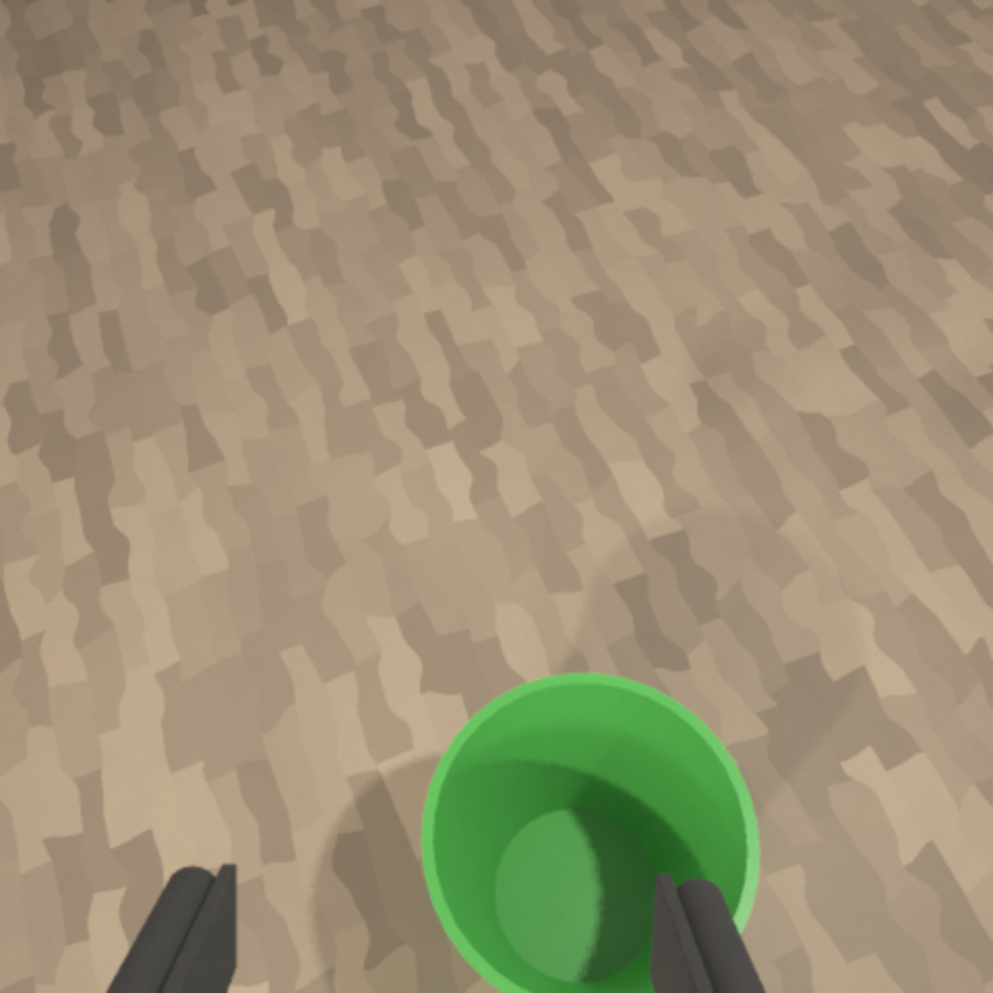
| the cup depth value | 337 mm |
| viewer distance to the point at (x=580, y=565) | 394 mm |
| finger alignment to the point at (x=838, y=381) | Right: 167 mm, up: 67 mm |
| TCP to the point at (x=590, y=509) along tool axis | 264 mm |
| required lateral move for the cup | Right |
